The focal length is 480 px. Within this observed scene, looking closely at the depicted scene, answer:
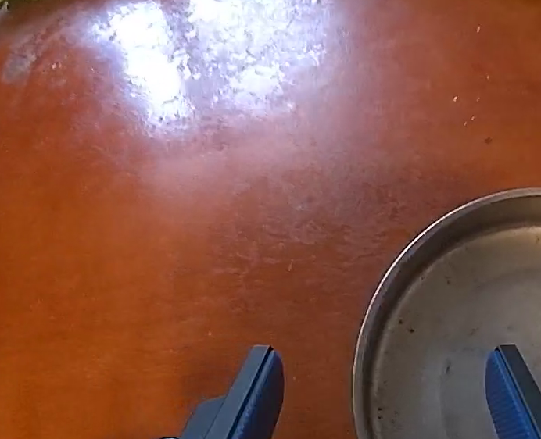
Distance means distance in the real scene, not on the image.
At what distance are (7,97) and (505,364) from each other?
1.026ft

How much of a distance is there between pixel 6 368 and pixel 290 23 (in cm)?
22.8

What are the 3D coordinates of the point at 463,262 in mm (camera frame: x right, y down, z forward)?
(67, 15, 157)

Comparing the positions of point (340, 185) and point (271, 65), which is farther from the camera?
point (271, 65)

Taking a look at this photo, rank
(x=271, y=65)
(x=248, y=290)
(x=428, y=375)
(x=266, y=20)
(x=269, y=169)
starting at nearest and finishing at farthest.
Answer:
(x=428, y=375) < (x=248, y=290) < (x=269, y=169) < (x=271, y=65) < (x=266, y=20)

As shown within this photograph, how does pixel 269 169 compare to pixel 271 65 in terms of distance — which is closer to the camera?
pixel 269 169

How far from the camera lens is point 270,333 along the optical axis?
166 millimetres

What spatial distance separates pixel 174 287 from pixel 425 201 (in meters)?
0.104

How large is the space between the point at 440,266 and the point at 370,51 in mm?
132

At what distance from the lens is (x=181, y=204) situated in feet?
0.665

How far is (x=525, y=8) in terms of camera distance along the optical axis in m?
0.243

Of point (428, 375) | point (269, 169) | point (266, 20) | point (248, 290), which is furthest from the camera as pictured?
point (266, 20)

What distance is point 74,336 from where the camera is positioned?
17.9cm

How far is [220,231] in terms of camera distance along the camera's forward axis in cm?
19.2

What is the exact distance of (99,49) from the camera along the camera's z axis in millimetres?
280

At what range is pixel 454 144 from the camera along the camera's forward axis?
195 mm

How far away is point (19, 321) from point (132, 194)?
0.251 feet

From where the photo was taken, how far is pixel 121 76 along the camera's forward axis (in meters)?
0.259

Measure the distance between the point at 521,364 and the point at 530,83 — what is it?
0.170 metres

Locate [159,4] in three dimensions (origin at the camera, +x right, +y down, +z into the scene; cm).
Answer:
(-8.1, -14.2, 29.6)

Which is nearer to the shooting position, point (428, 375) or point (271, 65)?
point (428, 375)

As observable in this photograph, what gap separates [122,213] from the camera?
0.206 metres

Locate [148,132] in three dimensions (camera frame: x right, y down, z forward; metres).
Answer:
(-0.062, -0.042, 0.230)
